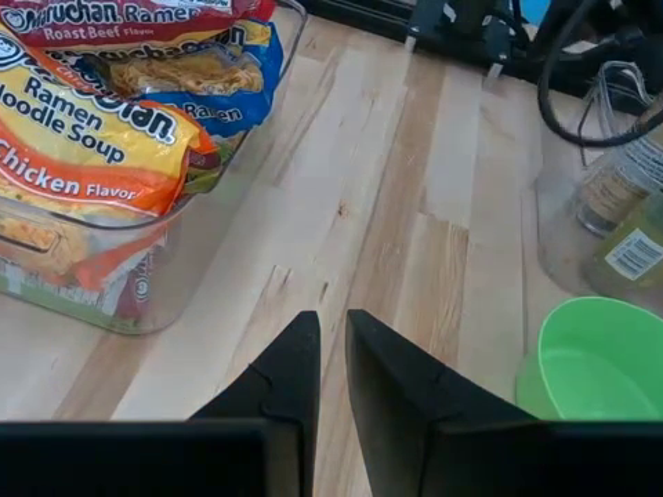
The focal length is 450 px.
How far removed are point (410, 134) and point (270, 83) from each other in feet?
0.681

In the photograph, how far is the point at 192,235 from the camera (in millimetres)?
306

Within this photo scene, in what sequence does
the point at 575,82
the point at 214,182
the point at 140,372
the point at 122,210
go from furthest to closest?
the point at 575,82 → the point at 214,182 → the point at 140,372 → the point at 122,210

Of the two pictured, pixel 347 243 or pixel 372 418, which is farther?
pixel 347 243

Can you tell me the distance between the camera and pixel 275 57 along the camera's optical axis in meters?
0.295

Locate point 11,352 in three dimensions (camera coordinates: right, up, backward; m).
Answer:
(-0.174, -0.057, -0.228)

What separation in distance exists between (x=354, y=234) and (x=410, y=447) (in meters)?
0.279

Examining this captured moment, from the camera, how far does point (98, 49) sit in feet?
0.735

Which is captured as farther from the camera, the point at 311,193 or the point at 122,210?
the point at 311,193

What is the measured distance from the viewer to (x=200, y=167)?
0.787 ft

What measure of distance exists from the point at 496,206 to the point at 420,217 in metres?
0.078

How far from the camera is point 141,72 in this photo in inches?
9.47

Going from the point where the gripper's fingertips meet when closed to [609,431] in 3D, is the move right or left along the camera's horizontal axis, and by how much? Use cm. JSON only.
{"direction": "right", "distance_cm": 2.0}

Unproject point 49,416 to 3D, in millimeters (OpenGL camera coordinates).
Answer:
(-143, -85, -214)

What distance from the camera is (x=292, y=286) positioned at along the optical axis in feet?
0.979

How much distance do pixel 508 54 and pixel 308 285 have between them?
1.381 ft

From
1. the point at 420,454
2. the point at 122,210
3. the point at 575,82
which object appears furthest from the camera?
the point at 575,82

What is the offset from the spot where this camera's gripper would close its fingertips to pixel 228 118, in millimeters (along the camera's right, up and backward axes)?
(-58, 91, -131)

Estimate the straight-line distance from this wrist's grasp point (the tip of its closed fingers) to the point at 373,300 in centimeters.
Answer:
19.8

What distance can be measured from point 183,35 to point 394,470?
0.227m

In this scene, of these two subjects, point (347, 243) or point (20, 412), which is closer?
point (20, 412)

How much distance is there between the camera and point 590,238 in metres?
0.387

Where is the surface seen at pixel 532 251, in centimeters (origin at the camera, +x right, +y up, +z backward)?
(16.1, -0.3, -37.1)

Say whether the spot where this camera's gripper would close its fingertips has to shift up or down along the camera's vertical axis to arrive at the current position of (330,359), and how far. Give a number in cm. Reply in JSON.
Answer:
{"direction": "down", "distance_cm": 4.7}

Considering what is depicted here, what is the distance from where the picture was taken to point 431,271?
1.096 feet

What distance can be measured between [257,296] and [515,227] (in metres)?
0.231

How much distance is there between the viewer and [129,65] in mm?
241
